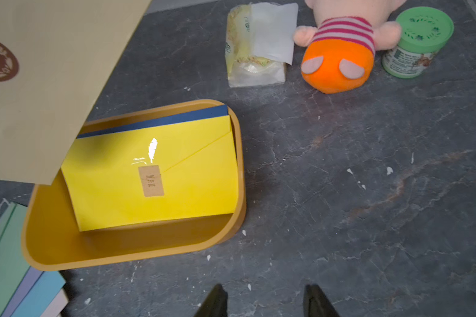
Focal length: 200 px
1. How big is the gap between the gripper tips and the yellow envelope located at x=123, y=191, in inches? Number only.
9.2
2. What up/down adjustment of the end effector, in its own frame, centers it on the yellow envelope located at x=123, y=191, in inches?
1.5 down
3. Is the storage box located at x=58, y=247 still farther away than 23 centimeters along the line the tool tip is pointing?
no
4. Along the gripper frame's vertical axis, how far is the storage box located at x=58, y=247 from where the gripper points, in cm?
8.6 down
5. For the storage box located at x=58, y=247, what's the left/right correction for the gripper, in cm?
24.3 to the left
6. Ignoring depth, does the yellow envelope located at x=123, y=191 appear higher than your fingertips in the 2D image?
yes
